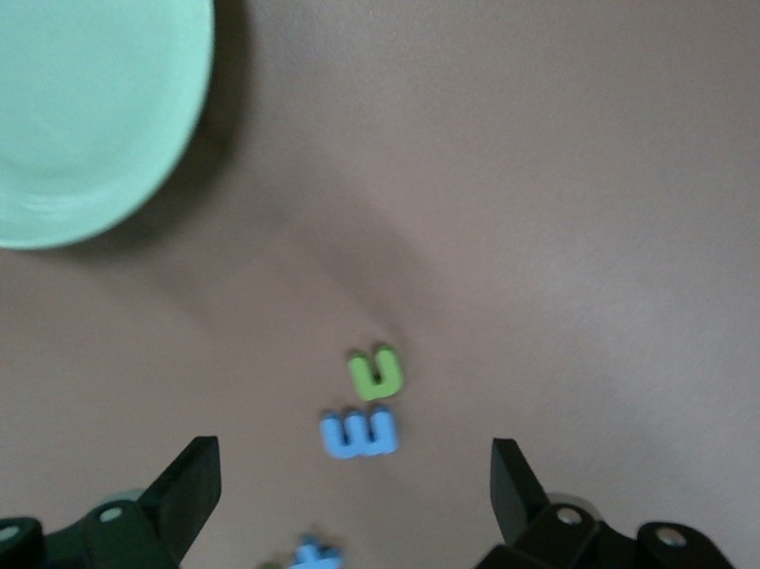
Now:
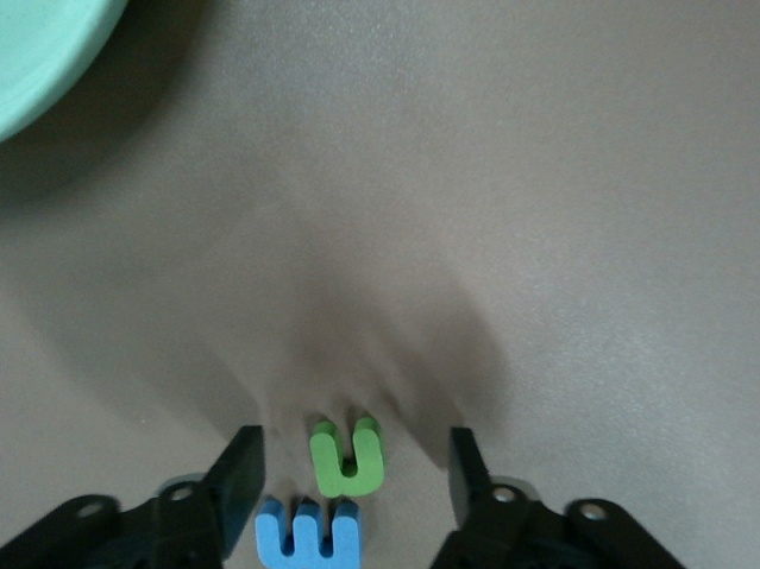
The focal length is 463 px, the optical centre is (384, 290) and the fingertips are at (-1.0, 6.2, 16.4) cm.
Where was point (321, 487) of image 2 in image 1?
[360, 395]
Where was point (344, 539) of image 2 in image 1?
[381, 428]
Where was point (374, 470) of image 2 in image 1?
[395, 376]
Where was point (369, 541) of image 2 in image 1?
[399, 429]
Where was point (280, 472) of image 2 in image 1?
[333, 391]
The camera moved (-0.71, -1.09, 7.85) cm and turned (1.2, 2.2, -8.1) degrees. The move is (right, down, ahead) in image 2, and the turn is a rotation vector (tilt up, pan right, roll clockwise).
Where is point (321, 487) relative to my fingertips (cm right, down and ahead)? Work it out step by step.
Same point in image 1: (360, 395)
Lens distortion: small
Without the rotation = (360, 395) rotated by (-1.2, -2.2, 8.1) degrees = (327, 400)
Shift in y = 400 - 487 = -87 px
Pixels from centre = 400 - 290 = 110 px
Depth = (focal length × move down - pixels from centre × move ahead) / shift = (463 × (-1.09) - 110 × 7.85) / (-87) = (-504.67 - 863.5) / (-87) = -1368.17 / (-87) = 15.7 cm
Right of the camera = (x - centre x) × depth / focal length = (321 - 384) × 15.7 / 463 = -2.1 cm
Down from the camera = (y - centre y) × depth / focal length = (487 - 290) × 15.7 / 463 = 6.7 cm
From the fingertips = (right, down, depth) - fingertips = (-2.1, 6.7, 15.7) - (-1.0, 6.2, 16.4) = (-1.1, 0.5, -0.7) cm
If I closed now, would that point be between the fingertips? yes
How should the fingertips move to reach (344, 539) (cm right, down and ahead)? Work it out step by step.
Same point in image 1: (381, 428)
Lens distortion: small
Without the rotation = (381, 428) rotated by (-1.2, -2.2, 8.1) degrees = (343, 436)
Shift in y = 436 - 539 = -103 px
Pixels from centre = 436 - 290 = 146 px
Depth = (focal length × move down - pixels from centre × move ahead) / shift = (463 × (-1.09) - 146 × 7.85) / (-103) = (-504.67 - 1146.1) / (-103) = -1650.77 / (-103) = 16.0 cm
Right of the camera = (x - centre x) × depth / focal length = (344 - 384) × 16.0 / 463 = -1.4 cm
Down from the camera = (y - centre y) × depth / focal length = (539 - 290) × 16.0 / 463 = 8.6 cm
From the fingertips = (right, down, depth) - fingertips = (-1.4, 8.6, 16.0) - (-1.0, 6.2, 16.4) = (-0.4, 2.4, -0.4) cm
If I closed now, would that point be between the fingertips? no
